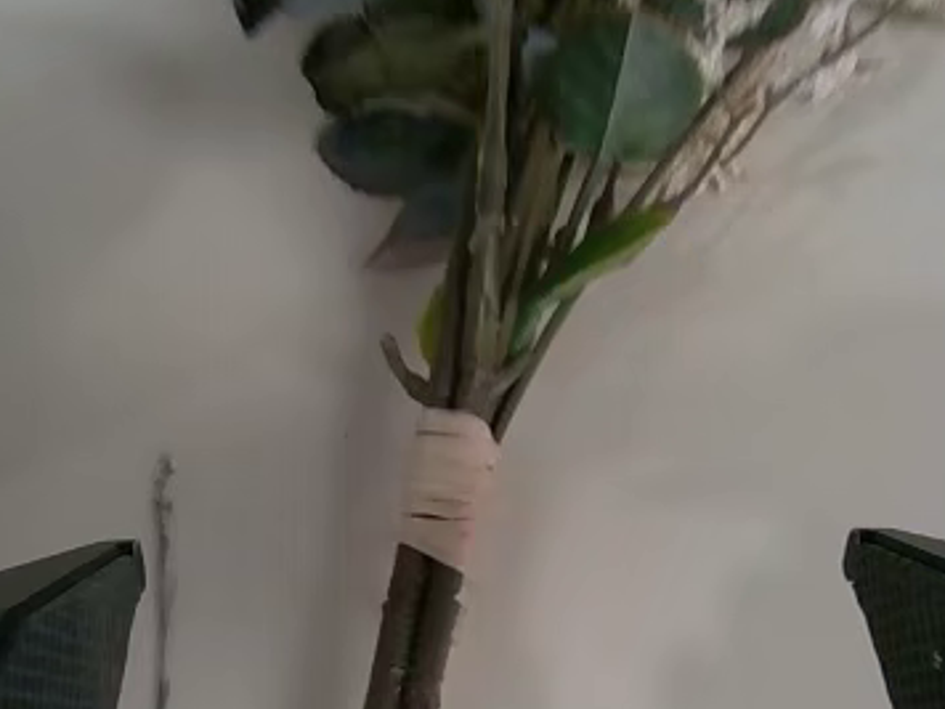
Do you know how wide the pale tape binding is?
=> 0.012 metres
Give me the longest visible dimension of the pale tape binding.
=> 0.023 metres
